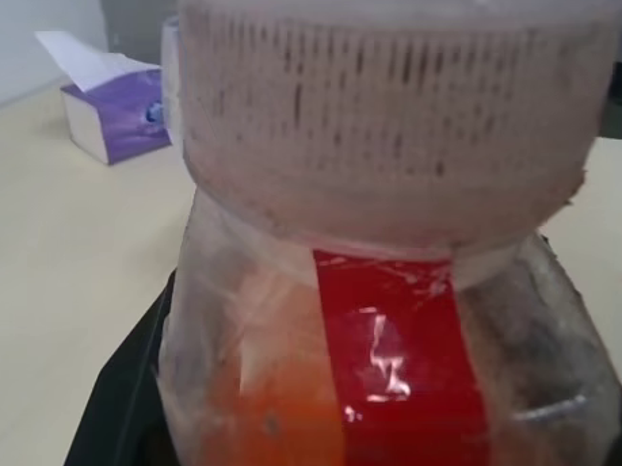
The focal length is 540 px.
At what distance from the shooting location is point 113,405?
64 mm

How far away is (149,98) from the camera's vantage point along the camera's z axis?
1.774 ft

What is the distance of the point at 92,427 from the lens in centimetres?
6.3

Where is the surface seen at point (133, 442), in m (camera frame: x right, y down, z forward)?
(-0.020, 0.023, 0.060)

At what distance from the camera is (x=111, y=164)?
20.83 inches

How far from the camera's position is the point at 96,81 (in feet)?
1.738

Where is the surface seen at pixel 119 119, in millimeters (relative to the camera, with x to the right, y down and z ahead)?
(-191, -113, 523)

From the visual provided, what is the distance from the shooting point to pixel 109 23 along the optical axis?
32.30 inches

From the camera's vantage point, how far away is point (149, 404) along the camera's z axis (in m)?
0.063

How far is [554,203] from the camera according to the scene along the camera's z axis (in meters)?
0.078
